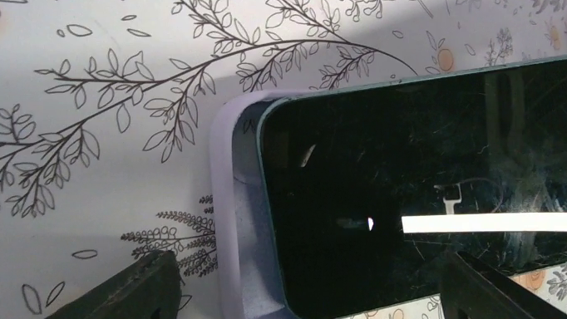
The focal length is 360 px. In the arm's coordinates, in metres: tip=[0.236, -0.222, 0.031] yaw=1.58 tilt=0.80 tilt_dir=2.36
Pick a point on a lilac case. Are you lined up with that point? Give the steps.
Lilac case: at (259, 316)
Where the gripper would land, going straight down: (289, 263)
Gap right in the image ≈ -0.002 m
Gap up in the image ≈ -0.019 m
Image right, in the arm's axes = (cos(yaw), sin(yaw)) = (cos(1.58), sin(1.58)) = (-0.009, 1.000)
Image up, in the arm's axes = (-sin(yaw), cos(yaw)) = (-1.000, -0.009)
Move = gap right × image right + gap up × image up = -0.002 × (-0.009, 1.000) + (-0.019) × (-1.000, -0.009) = (0.019, -0.002) m
Target = tip + move = (0.236, -0.222) + (0.019, -0.002) = (0.255, -0.224) m
Length of the move = √(0.019² + (-0.002)²) = 0.019 m
Lined up (within 0.02 m)? 0.019 < 0.02, so yes
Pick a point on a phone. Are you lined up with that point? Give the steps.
Phone: at (470, 142)
Where the gripper would land, going straight down: (289, 263)
Gap right in the image ≈ 0.047 m
Gap up in the image ≈ 0.035 m
Image right, in the arm's axes = (cos(yaw), sin(yaw)) = (cos(1.58), sin(1.58)) = (-0.009, 1.000)
Image up, in the arm's axes = (-sin(yaw), cos(yaw)) = (-1.000, -0.009)
Move = gap right × image right + gap up × image up = 0.047 × (-0.009, 1.000) + 0.035 × (-1.000, -0.009) = (-0.035, 0.047) m
Target = tip + move = (0.236, -0.222) + (-0.035, 0.047) = (0.201, -0.175) m
Length of the move = √((-0.035)² + 0.047²) = 0.059 m
Lined up (within 0.02 m)? 0.059 ≥ 0.02, so no
